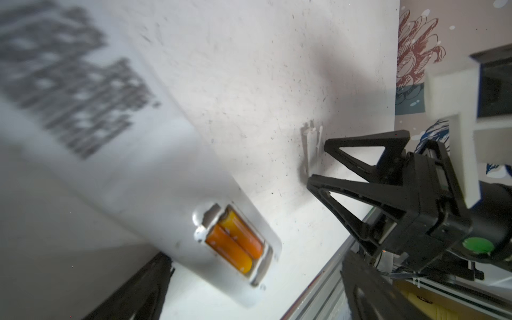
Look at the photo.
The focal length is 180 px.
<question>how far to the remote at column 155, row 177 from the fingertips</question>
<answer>62 millimetres.</answer>
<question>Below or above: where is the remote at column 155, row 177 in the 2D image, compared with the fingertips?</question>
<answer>Above.</answer>
